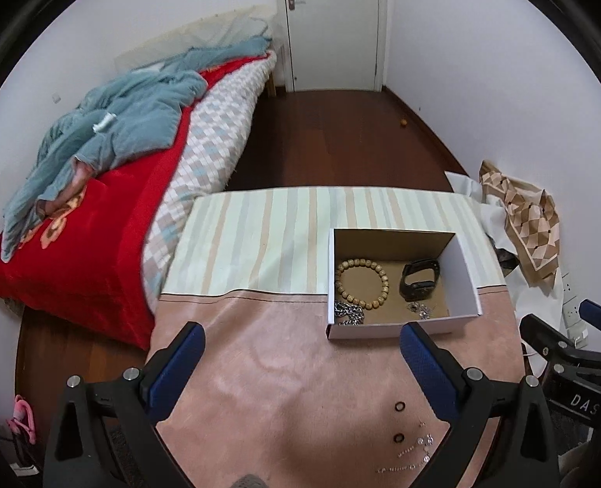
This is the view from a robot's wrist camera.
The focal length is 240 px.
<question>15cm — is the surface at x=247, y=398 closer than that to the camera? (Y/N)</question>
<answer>N</answer>
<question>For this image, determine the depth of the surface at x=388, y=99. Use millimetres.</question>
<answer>roughly 1791mm</answer>
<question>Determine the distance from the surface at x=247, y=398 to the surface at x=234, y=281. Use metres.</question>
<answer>roughly 0.165m</answer>
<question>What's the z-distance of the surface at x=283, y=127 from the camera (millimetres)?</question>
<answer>roughly 1469mm</answer>
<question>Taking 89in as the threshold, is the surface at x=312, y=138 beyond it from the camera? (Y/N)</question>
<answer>N</answer>
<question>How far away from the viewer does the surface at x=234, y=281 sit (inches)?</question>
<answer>roughly 13.0in</answer>
